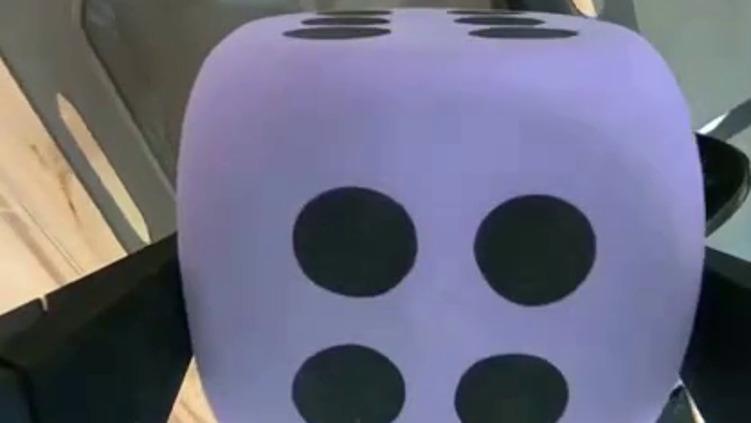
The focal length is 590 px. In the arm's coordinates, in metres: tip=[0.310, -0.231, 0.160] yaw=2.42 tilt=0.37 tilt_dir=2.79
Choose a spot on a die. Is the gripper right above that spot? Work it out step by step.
Die: pixel (440, 175)
Spot straight below the gripper: (431, 254)
Offset right in the image ≈ -0.011 m
Offset up in the image ≈ 0.023 m
Image right, in the arm's axes = (cos(yaw), sin(yaw)) = (cos(2.42), sin(2.42)) = (-0.751, 0.661)
Image up, in the arm's axes = (-sin(yaw), cos(yaw)) = (-0.661, -0.751)
Move = offset right × image right + offset up × image up = -0.011 × (-0.751, 0.661) + 0.023 × (-0.661, -0.751) = (-0.007, -0.025) m
New position = tip + move = (0.310, -0.231) + (-0.007, -0.025) = (0.303, -0.256) m
Length of the move = √((-0.007)² + (-0.025)²) = 0.026 m
Lined up (within 0.02 m)? 0.026 ≥ 0.02, so no
